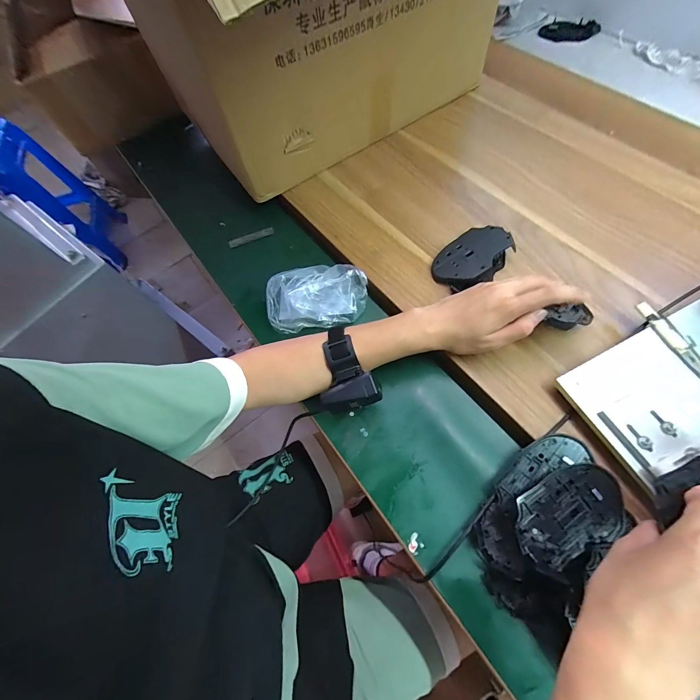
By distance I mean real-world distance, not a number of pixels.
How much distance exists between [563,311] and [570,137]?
0.393 m

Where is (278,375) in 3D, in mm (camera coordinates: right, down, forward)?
(-86, 30, 399)

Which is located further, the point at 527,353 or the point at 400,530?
the point at 527,353

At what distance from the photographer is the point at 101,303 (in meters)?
0.740

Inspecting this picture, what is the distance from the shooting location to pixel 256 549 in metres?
0.494

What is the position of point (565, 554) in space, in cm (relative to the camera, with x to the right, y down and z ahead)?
(19.8, 18.7, 30.2)

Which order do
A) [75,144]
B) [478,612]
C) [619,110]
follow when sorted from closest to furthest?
1. [478,612]
2. [619,110]
3. [75,144]

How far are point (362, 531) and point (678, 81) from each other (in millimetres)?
1375

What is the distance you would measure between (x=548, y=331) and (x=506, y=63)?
579mm

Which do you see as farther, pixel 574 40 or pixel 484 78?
pixel 574 40

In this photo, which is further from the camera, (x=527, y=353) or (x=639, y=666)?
(x=527, y=353)

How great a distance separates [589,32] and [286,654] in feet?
4.446

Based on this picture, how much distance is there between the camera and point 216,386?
359mm

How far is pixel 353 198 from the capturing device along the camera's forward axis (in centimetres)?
52.7

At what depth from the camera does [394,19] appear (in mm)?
457

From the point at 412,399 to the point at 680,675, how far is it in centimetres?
28.6

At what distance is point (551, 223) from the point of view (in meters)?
0.492

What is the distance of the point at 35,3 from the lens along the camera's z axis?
58.4cm

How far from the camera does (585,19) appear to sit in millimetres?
779

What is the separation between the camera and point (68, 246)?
0.683 meters

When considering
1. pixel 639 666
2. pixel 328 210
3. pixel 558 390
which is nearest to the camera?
pixel 639 666

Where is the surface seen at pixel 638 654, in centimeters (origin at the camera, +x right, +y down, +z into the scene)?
(17.5, 18.4, 19.9)

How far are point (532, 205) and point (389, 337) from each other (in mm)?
332
